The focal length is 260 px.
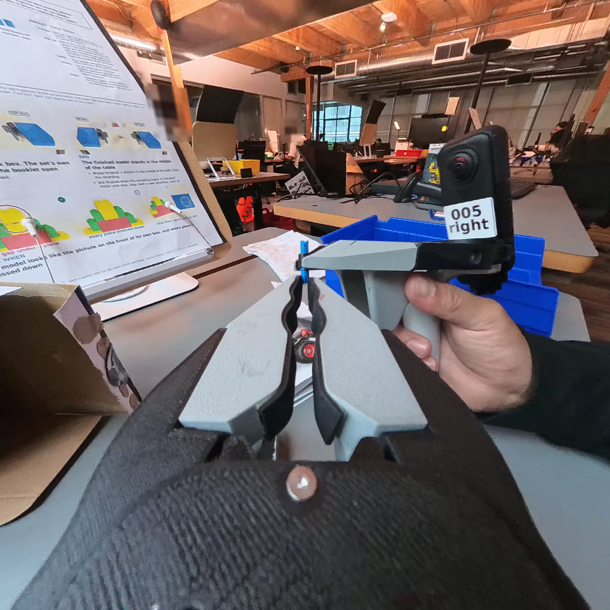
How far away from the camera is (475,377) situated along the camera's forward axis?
197 mm

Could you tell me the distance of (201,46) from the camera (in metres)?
4.788

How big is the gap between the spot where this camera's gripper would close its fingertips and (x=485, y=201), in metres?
0.155

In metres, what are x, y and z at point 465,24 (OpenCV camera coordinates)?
(3.002, -5.230, 4.774)

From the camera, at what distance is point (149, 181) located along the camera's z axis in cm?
37.8

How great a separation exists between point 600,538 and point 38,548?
14.09 inches

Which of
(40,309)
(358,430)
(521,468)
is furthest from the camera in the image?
(521,468)

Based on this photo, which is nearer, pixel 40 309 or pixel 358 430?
pixel 358 430

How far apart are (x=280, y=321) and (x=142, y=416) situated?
51 mm

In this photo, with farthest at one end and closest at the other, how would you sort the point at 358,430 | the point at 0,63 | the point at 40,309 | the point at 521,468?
1. the point at 0,63
2. the point at 521,468
3. the point at 40,309
4. the point at 358,430

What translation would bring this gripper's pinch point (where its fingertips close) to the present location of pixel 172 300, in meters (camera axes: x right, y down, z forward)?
(-0.220, 0.007, 0.275)

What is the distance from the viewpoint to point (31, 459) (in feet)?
0.664

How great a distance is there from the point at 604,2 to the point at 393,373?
24.308 ft

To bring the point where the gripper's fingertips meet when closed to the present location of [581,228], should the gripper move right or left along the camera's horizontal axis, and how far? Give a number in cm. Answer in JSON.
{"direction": "right", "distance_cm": 61.0}

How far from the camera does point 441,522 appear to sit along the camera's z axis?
45 mm

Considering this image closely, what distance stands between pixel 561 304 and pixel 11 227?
0.750 m

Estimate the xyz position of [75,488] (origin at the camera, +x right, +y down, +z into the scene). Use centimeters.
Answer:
(-16.9, 13.5, 18.8)

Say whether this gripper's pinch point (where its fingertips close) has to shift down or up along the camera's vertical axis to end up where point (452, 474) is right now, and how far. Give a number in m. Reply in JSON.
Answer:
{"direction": "down", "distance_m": 0.051}

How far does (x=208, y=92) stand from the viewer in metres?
1.498

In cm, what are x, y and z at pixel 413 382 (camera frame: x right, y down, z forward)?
(3.2, 2.3, 7.5)

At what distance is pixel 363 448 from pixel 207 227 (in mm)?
446

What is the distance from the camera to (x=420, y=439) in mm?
61

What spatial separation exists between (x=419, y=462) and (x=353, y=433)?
0.055 ft

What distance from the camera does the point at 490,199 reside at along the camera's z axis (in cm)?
18.9

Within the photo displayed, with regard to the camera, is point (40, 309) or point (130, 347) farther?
point (130, 347)

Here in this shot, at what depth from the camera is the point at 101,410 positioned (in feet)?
0.777

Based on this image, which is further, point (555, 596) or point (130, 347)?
point (130, 347)
